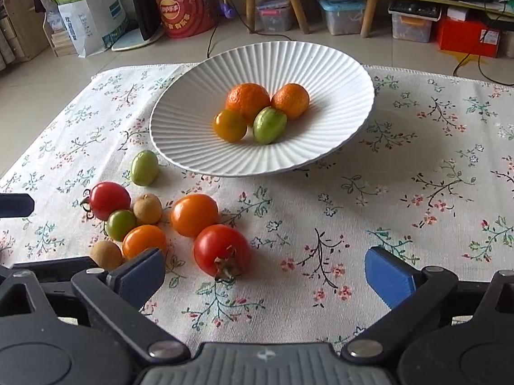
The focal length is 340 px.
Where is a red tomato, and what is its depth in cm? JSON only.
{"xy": [223, 254], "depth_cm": 20.7}
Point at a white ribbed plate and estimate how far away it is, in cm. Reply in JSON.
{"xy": [339, 86], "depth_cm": 31.3}
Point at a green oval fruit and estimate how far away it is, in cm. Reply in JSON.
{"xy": [120, 221], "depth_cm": 25.4}
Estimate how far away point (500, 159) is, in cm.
26.0
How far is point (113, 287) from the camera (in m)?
0.088
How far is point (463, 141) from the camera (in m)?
0.285
